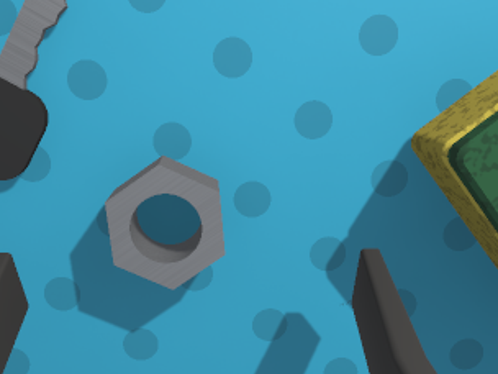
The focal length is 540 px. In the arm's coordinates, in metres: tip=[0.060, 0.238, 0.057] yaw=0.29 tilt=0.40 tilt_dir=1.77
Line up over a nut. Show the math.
Nut: pixel (154, 253)
Where the gripper would land: (189, 260)
Offset right in the picture ≈ -0.008 m
Offset up in the picture ≈ 0.005 m
Picture right, in the arm's axes = (cos(yaw), sin(yaw)) = (cos(0.29), sin(0.29)) = (0.958, 0.286)
Picture up, in the arm's axes = (-sin(yaw), cos(yaw)) = (-0.286, 0.958)
Move = offset right * picture right + offset up * picture up = -0.008 * (0.958, 0.286) + 0.005 * (-0.286, 0.958) = (-0.009, 0.003) m
Target = tip + move = (0.060, 0.238) + (-0.009, 0.003) = (0.051, 0.241) m
Distance to move = sqrt((-0.009)^2 + 0.003^2) = 0.009 m
Already lined up (within 0.02 m)? 0.009 < 0.02, so yes
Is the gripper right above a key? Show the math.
Key: pixel (2, 97)
Where the gripper would land: (189, 260)
Offset right in the picture ≈ -0.042 m
Offset up in the picture ≈ 0.042 m
Picture right, in the arm's axes = (cos(yaw), sin(yaw)) = (cos(0.29), sin(0.29)) = (0.958, 0.286)
Picture up, in the arm's axes = (-sin(yaw), cos(yaw)) = (-0.286, 0.958)
Move = offset right * picture right + offset up * picture up = -0.042 * (0.958, 0.286) + 0.042 * (-0.286, 0.958) = (-0.052, 0.028) m
Target = tip + move = (0.060, 0.238) + (-0.052, 0.028) = (0.008, 0.266) m
Distance to move = sqrt((-0.052)^2 + 0.028^2) = 0.059 m
Lined up (within 0.02 m)? 0.059 >= 0.02, so no
